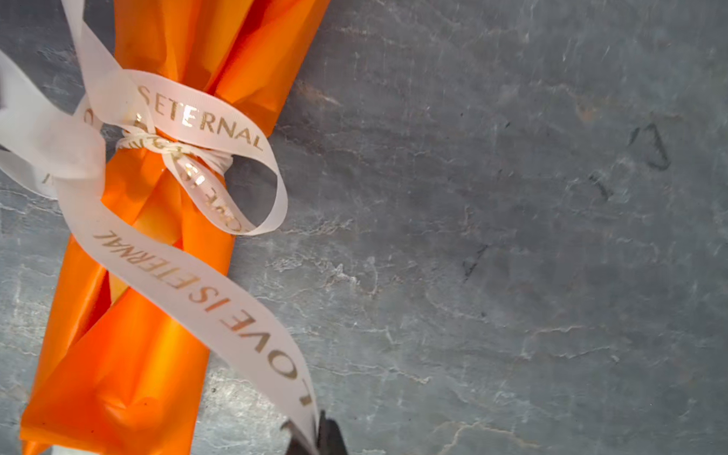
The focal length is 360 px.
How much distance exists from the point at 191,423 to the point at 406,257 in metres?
0.18

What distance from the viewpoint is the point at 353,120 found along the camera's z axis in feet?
0.89

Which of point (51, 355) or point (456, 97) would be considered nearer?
point (51, 355)

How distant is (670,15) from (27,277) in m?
0.55

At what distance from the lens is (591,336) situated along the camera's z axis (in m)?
0.35

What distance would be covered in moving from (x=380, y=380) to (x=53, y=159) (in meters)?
0.24

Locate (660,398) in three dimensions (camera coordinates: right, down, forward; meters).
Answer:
(0.269, 0.149, 0.375)

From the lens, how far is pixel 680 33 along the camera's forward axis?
0.37 metres

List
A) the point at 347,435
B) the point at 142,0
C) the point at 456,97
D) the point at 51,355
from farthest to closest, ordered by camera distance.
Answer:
the point at 456,97
the point at 347,435
the point at 142,0
the point at 51,355

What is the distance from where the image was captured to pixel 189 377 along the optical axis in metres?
0.20

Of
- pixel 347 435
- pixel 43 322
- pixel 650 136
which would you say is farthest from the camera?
pixel 650 136

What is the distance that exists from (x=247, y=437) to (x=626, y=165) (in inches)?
14.92

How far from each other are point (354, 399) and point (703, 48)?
1.415 feet

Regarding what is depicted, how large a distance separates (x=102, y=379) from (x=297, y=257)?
135mm

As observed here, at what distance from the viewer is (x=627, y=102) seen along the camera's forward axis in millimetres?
354

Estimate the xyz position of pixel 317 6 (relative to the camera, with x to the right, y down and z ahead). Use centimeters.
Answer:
(-2.6, -11.0, 19.3)

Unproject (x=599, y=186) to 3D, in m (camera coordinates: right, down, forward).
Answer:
(0.199, -0.033, 0.346)

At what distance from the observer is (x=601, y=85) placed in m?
0.34

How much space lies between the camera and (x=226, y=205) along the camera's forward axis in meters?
0.19

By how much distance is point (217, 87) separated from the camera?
181 mm

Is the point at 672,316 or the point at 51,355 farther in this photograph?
the point at 672,316

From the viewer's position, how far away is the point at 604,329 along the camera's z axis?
1.151 feet

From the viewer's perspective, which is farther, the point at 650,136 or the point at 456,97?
the point at 650,136
